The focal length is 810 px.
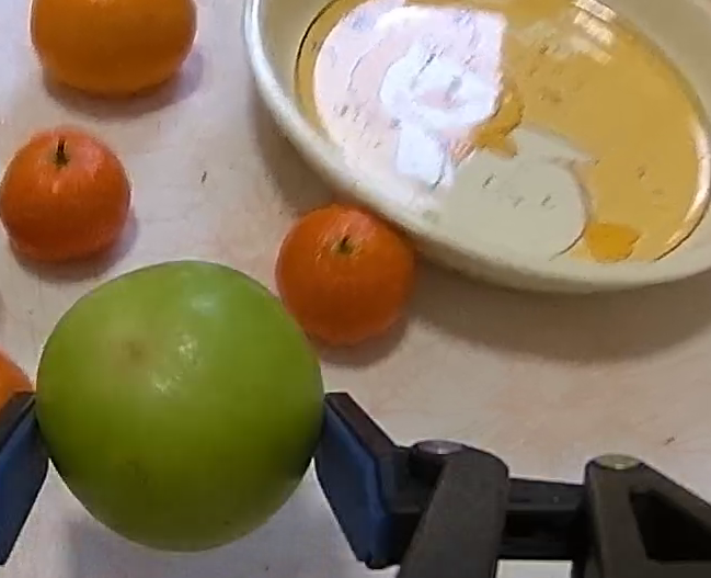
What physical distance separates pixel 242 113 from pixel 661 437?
17.1cm

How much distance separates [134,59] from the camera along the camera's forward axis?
0.830ft

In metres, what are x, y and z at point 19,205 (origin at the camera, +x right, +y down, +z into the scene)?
(-0.093, -0.023, 0.214)

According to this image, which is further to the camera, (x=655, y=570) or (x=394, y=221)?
(x=394, y=221)

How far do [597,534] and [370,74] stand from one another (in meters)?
0.229

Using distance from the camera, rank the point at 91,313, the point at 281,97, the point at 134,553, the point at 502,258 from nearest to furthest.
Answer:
1. the point at 91,313
2. the point at 134,553
3. the point at 502,258
4. the point at 281,97

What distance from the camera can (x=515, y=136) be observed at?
27.8 centimetres

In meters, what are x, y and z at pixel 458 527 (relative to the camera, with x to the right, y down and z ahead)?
(0.012, 0.025, 0.085)

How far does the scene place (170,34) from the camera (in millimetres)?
256

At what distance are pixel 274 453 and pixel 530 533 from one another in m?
0.041

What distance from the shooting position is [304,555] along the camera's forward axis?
0.633 feet

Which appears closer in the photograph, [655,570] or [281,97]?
[655,570]

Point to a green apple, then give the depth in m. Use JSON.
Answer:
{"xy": [180, 403], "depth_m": 0.113}

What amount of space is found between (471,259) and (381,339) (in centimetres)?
3.6

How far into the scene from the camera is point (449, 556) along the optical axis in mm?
79

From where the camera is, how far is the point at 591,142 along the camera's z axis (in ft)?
0.926

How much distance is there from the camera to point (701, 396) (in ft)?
0.773

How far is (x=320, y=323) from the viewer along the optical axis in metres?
0.215
